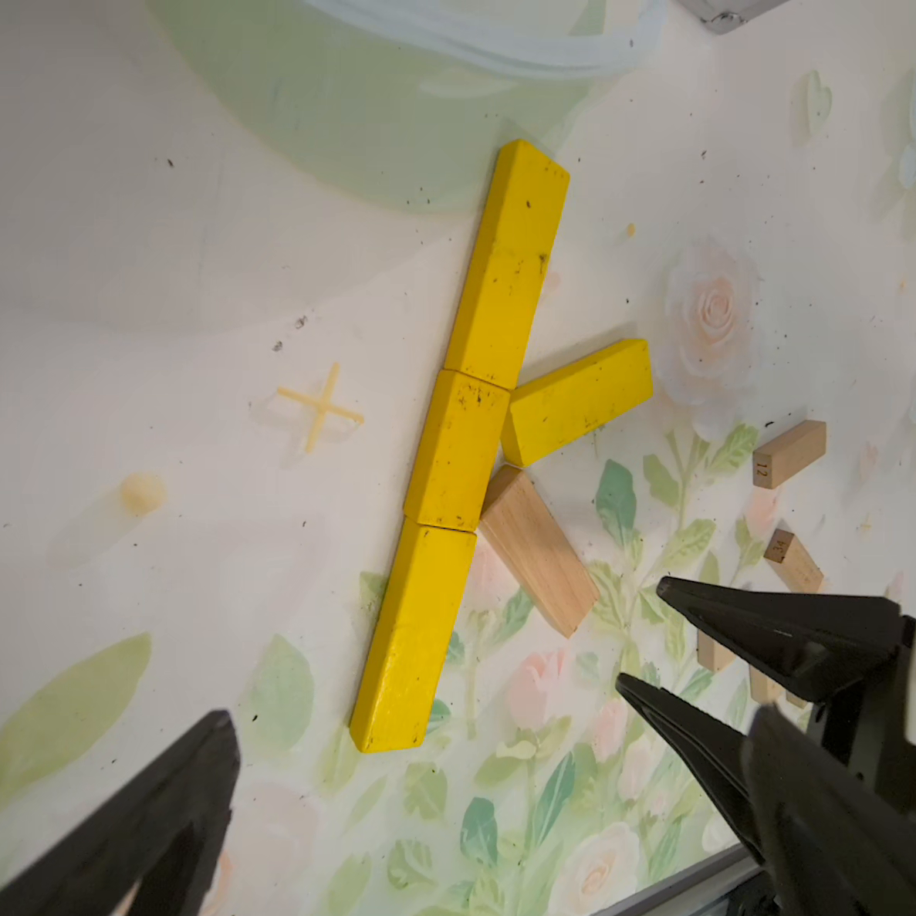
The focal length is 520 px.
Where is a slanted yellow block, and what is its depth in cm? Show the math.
Position in the image: (578, 397)
Edges: (559, 368), (592, 430)
Span in pixels = √((592 - 559)² + (430 - 368)²) = 70 px
Actual span ≈ 3.3 cm
Depth = focal length × actual span / span in pixels = 520 × 3.3 / 70 = 24.5 cm
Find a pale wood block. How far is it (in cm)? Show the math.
Position in the image: (526, 538)
Edges: (509, 568), (563, 534)
Span in pixels = √((563 - 509)² + (568 - 534)²) = 64 px
Actual span ≈ 3.2 cm
Depth = focal length × actual span / span in pixels = 520 × 3.2 / 64 = 26.0 cm
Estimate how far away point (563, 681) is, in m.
0.293
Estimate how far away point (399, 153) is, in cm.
19.5
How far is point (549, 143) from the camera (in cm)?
23.2
